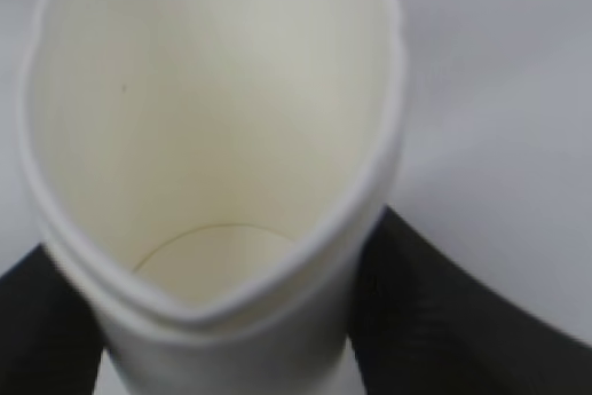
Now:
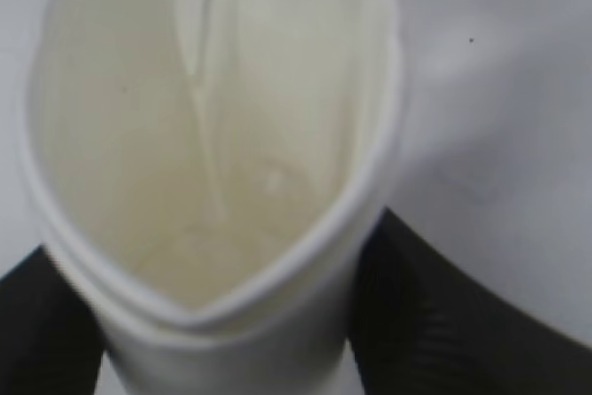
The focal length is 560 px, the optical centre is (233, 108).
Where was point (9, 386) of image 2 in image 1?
on the gripper
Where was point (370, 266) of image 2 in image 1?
on the gripper
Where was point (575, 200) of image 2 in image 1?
[409, 163]
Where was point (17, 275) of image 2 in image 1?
on the gripper
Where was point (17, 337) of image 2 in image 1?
on the gripper
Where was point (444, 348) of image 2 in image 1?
on the gripper
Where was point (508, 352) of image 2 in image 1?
on the gripper
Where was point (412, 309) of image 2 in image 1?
on the gripper
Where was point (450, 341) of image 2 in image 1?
on the gripper
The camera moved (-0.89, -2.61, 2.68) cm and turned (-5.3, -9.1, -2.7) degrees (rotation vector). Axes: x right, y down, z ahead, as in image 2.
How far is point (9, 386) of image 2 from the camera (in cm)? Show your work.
In image 1: it moves with the camera, so can't triangulate
Depth ≈ 6.1 cm
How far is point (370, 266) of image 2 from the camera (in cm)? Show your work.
In image 1: it moves with the camera, so can't triangulate
Depth ≈ 9.6 cm
